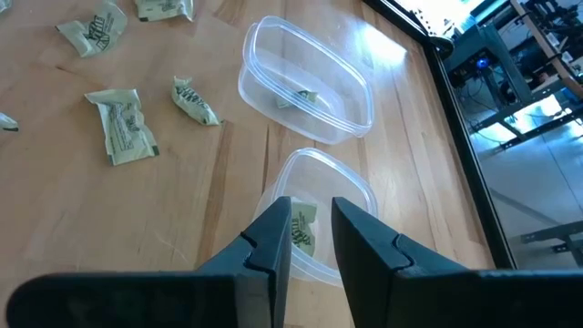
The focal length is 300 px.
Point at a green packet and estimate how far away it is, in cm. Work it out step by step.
Pixel: (130, 142)
Endpoints: (104, 131), (143, 116)
Size in the image = √((143 - 104)² + (131 - 116)²) = 42 px
Physical size ≈ 2.8 cm
Distance = focal length · physical size / size in the image = 300 · 2.8 / 42 = 20.0 cm
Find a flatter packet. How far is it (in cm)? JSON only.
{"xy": [302, 209], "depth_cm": 22.7}
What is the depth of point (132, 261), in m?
0.174
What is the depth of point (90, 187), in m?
0.179
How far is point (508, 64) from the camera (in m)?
2.896
